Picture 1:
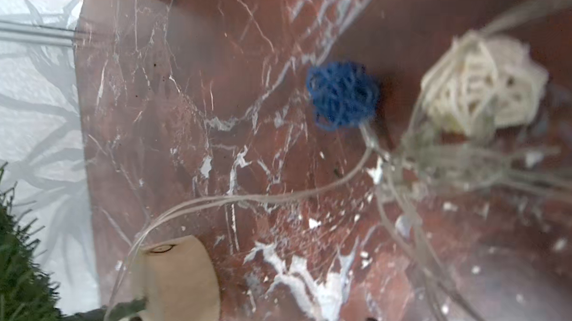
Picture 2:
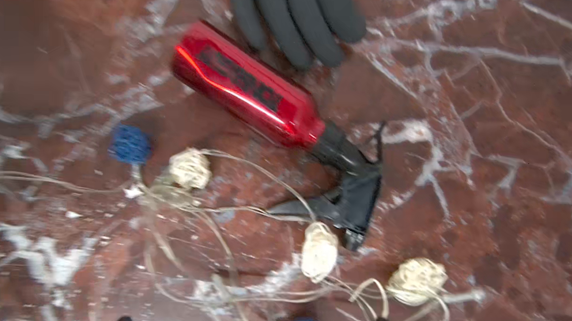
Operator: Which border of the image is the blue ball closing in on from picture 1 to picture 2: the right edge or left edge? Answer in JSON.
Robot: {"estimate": "left edge"}
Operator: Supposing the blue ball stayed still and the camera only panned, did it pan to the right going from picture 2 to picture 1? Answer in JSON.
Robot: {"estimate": "no"}
